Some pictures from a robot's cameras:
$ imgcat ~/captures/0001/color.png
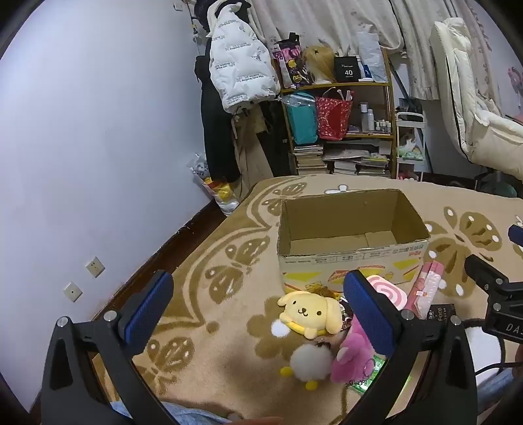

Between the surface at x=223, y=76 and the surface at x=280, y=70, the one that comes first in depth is the surface at x=223, y=76.
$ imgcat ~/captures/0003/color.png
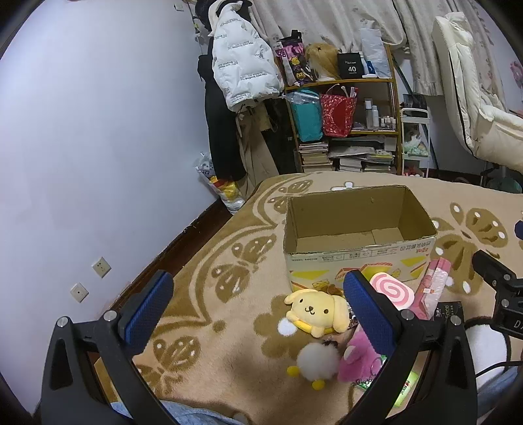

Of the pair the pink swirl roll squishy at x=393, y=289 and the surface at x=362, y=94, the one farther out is the surface at x=362, y=94.
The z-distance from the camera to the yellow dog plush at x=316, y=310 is 251 millimeters.
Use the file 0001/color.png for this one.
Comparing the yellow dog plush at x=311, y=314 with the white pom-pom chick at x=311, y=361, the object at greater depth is the yellow dog plush.
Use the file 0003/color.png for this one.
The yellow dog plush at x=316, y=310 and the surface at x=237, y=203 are 1194 millimeters apart.
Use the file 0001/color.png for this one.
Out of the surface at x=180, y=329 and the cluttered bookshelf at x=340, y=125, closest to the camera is the surface at x=180, y=329.
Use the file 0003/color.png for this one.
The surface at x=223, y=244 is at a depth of 521 millimeters.
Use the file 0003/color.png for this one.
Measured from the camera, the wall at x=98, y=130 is 739 millimeters away.
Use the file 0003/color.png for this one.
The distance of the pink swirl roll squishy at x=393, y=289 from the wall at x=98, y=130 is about 1278 millimeters.
